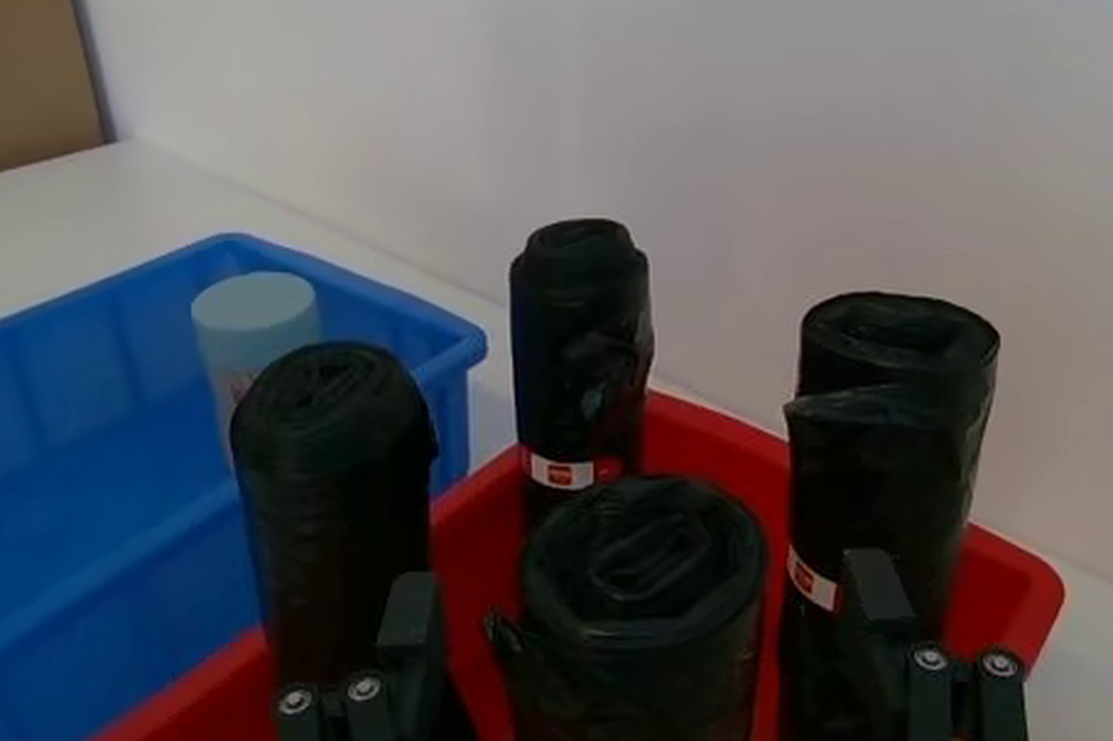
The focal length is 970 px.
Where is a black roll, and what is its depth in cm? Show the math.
Position in the image: (631, 663)
Endpoints: (497, 651), (760, 621)
Span in the image = √((760 - 497)² + (651 - 621)²) = 265 px
True span ≈ 4.5 cm
Distance from the camera = focal length · true span / span in the image = 970 · 4.5 / 265 = 16.5 cm
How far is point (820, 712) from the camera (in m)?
0.266
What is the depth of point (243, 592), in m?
0.335
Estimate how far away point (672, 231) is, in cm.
45.6
